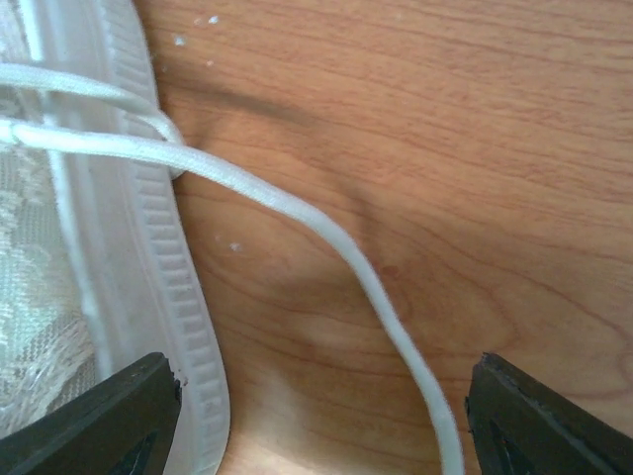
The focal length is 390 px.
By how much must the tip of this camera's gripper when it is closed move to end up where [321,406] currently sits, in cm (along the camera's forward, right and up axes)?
(2.4, 0.0, -1.9)

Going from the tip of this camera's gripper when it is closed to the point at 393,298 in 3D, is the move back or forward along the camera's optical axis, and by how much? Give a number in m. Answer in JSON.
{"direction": "forward", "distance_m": 0.021}

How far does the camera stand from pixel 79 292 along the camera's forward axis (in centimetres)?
9.1

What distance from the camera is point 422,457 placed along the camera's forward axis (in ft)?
0.361

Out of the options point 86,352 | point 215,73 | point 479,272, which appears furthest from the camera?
point 215,73

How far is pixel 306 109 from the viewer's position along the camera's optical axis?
13.0cm

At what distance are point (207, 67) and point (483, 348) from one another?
0.132 metres

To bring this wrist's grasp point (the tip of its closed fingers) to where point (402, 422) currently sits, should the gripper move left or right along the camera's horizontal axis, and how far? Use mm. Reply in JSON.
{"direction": "right", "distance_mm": 24}

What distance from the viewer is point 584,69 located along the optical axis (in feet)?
0.352

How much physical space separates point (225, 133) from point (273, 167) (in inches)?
0.92

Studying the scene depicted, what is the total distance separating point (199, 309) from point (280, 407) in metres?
0.040

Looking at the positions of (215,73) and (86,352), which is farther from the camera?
(215,73)

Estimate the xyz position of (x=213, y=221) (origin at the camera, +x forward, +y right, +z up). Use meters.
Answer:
(0.135, -0.036, 0.005)

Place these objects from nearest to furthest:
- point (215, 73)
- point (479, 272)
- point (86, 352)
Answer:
point (86, 352) → point (479, 272) → point (215, 73)

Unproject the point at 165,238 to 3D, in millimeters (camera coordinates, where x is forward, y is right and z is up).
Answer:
(121, -47, -1)

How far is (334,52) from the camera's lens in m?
0.128

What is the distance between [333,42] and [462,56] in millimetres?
42

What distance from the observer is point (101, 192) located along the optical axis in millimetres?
106

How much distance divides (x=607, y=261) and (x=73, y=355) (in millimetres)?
135

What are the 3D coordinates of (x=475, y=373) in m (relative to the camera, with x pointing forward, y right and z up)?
(0.088, 0.036, -0.031)

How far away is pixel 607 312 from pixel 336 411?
8.0 cm

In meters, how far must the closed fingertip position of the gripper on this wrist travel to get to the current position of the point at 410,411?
0.035

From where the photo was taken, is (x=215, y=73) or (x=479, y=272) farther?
(x=215, y=73)

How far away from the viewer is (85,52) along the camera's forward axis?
11.7 centimetres

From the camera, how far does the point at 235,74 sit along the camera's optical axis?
13.8cm

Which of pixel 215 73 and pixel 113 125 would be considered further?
pixel 215 73

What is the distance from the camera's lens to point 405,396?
11.3 cm
